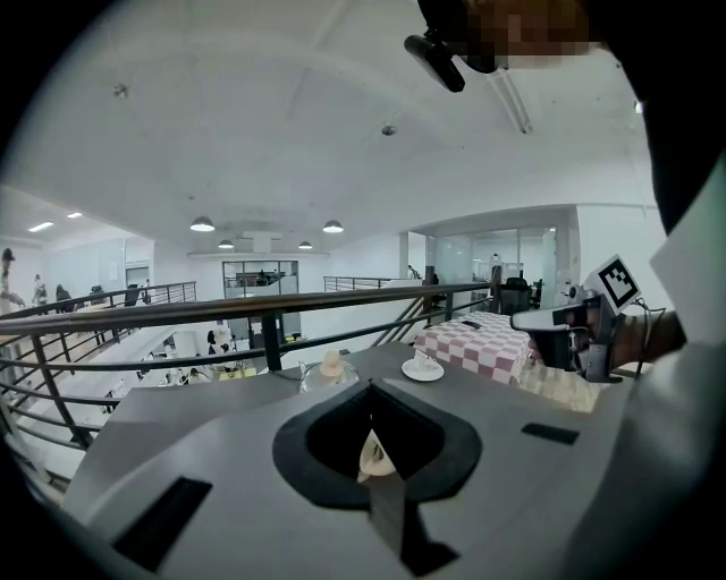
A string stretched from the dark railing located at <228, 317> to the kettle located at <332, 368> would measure 57 centimeters.
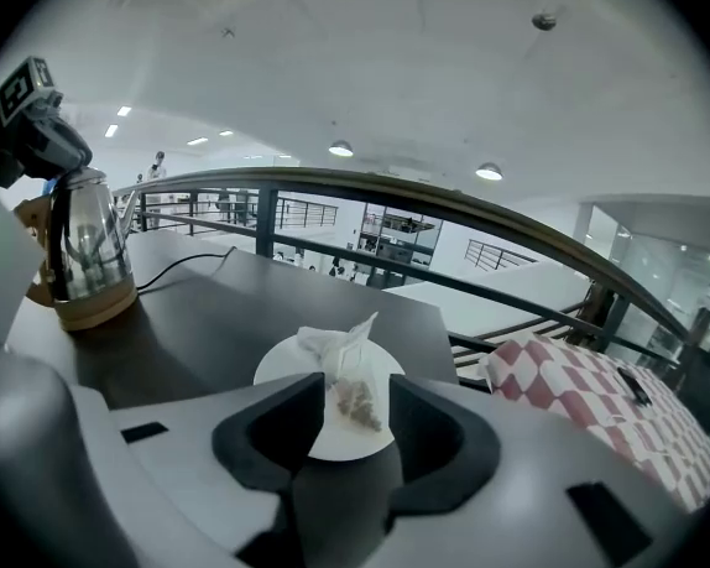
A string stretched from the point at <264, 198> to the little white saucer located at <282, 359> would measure 60 centimeters.
